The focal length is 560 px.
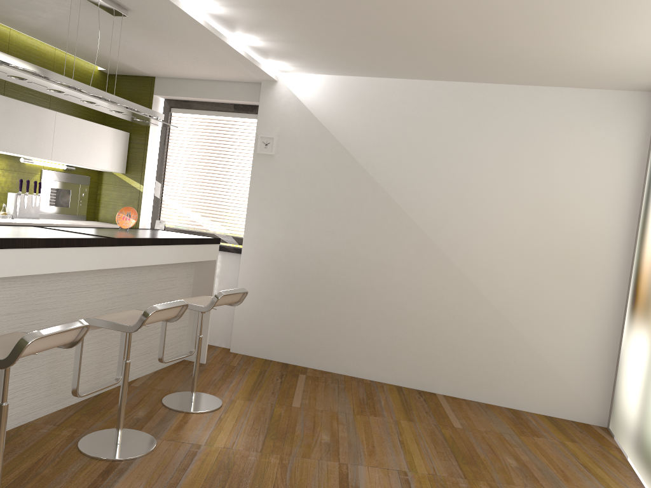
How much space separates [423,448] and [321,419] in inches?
29.2

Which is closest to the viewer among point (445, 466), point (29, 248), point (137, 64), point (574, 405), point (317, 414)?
point (29, 248)

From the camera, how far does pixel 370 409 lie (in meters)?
4.36

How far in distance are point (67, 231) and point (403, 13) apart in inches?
101

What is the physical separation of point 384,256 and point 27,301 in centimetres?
295

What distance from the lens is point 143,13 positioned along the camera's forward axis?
386 cm

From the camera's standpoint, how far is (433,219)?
5.01 meters

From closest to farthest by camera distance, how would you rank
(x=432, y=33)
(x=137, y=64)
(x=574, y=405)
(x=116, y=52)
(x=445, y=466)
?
(x=445, y=466) → (x=432, y=33) → (x=574, y=405) → (x=116, y=52) → (x=137, y=64)

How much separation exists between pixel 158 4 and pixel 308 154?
2025 mm

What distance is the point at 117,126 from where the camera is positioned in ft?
19.7

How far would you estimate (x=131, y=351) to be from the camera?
429cm

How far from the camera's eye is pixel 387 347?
5129mm

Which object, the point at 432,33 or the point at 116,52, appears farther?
the point at 116,52

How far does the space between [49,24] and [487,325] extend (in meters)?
4.35

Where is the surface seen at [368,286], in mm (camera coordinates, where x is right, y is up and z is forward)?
(394, -388, 5174)

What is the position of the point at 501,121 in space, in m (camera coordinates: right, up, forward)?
(1.51, 1.06, 4.84)

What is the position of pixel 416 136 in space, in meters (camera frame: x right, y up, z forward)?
(0.81, 0.96, 5.04)

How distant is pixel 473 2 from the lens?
3228 mm

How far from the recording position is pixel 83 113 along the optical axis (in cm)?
573

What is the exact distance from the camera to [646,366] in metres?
3.77

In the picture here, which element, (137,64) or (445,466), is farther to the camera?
(137,64)

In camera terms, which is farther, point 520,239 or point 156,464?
point 520,239

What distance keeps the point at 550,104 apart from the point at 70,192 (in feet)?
15.1
